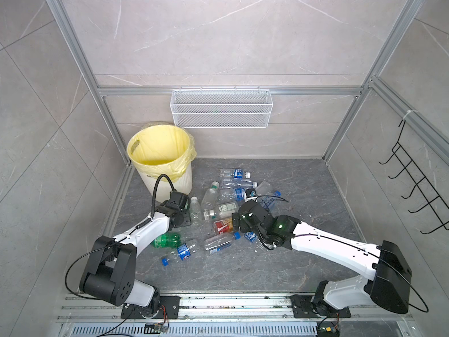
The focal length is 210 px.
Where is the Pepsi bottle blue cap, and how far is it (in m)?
(183, 251), 0.827 m
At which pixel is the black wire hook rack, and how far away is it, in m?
(433, 199), 0.640 m
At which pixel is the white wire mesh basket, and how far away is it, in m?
(186, 106), 0.985 m
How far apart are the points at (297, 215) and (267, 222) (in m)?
0.470
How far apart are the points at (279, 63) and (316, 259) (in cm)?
82.7
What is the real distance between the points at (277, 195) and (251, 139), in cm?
34.7
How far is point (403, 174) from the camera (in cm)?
76.6
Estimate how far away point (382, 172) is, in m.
0.862
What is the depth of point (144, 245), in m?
0.528
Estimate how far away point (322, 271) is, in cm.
83.0
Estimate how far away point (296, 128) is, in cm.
111.2
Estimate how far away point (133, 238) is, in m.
0.493
